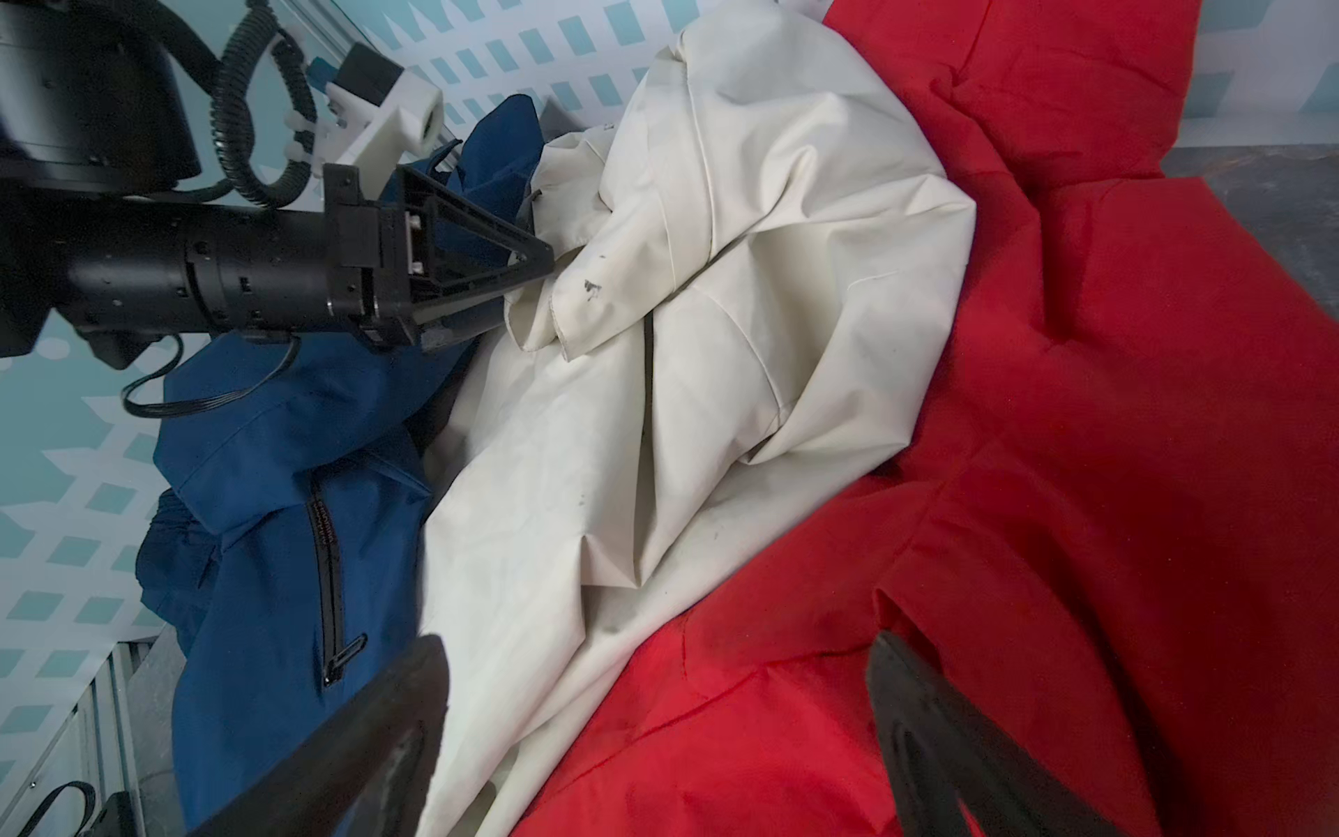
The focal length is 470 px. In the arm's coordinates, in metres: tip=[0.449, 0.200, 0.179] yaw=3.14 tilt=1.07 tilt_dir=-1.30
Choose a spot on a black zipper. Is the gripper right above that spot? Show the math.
Black zipper: at (337, 652)
Where the gripper would land: (765, 686)
Offset right in the image ≈ -0.267 m
Offset up in the image ≈ 0.020 m
Image right, in the arm's axes = (cos(yaw), sin(yaw)) = (cos(3.14), sin(3.14)) = (-1.000, 0.002)
Image up, in the arm's axes = (-sin(yaw), cos(yaw)) = (-0.002, -1.000)
Move = offset right × image right + offset up × image up = -0.267 × (-1.000, 0.002) + 0.020 × (-0.002, -1.000) = (0.267, -0.021) m
Goal = tip + move = (0.449, 0.200) + (0.267, -0.021) = (0.716, 0.179) m
Length of the move = √(0.267² + (-0.021)²) = 0.268 m
Lined up (within 0.02 m)? 0.268 ≥ 0.02, so no
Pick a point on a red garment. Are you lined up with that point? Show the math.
Red garment: at (1095, 536)
Where the gripper would land: (765, 686)
Offset right in the image ≈ 0.097 m
Offset up in the image ≈ 0.031 m
Image right, in the arm's axes = (cos(yaw), sin(yaw)) = (cos(3.14), sin(3.14)) = (-1.000, 0.002)
Image up, in the arm's axes = (-sin(yaw), cos(yaw)) = (-0.002, -1.000)
Move = offset right × image right + offset up × image up = 0.097 × (-1.000, 0.002) + 0.031 × (-0.002, -1.000) = (-0.097, -0.031) m
Goal = tip + move = (0.449, 0.200) + (-0.097, -0.031) = (0.352, 0.169) m
Length of the move = √((-0.097)² + (-0.031)²) = 0.102 m
Lined up (within 0.02 m)? 0.102 ≥ 0.02, so no
